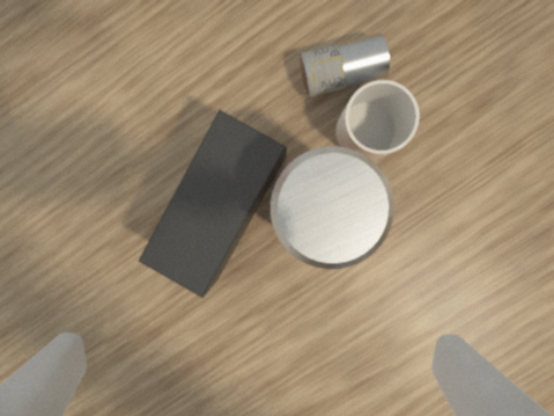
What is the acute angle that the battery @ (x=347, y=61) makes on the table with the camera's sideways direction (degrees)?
13 degrees

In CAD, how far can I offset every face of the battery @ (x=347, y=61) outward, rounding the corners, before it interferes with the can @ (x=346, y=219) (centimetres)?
5 centimetres

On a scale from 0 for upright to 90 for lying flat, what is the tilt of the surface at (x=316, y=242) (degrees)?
90 degrees

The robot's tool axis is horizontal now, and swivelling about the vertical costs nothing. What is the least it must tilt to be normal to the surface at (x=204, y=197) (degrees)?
90 degrees

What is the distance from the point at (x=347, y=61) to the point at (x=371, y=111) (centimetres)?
5 centimetres

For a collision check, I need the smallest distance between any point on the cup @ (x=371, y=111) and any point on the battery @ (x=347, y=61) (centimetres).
1 centimetre

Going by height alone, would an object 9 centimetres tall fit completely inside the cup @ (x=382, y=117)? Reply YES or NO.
NO

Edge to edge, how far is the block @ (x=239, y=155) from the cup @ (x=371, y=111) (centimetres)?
4 centimetres

